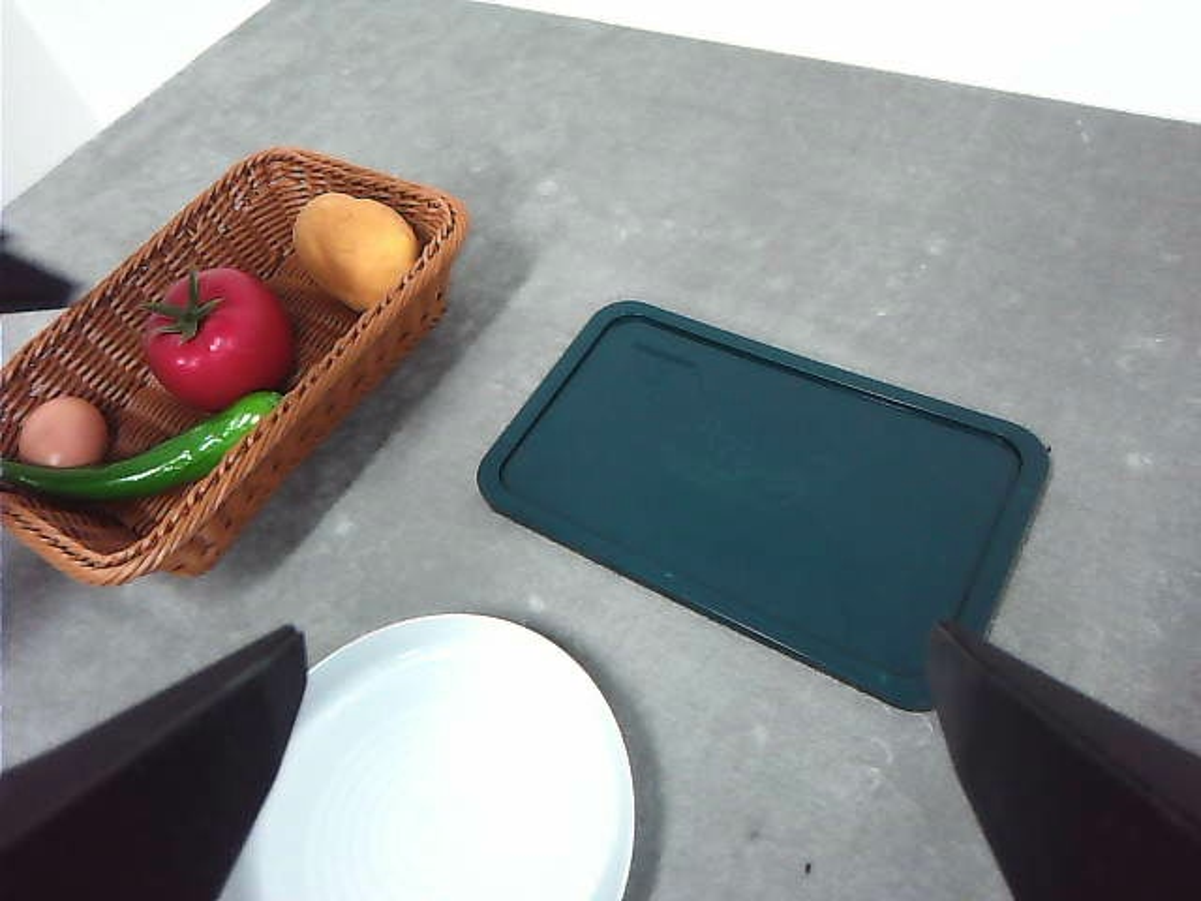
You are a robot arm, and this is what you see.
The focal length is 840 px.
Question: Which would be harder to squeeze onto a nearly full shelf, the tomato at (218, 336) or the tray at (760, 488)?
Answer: the tray

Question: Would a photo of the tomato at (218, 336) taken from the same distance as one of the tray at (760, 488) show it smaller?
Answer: yes

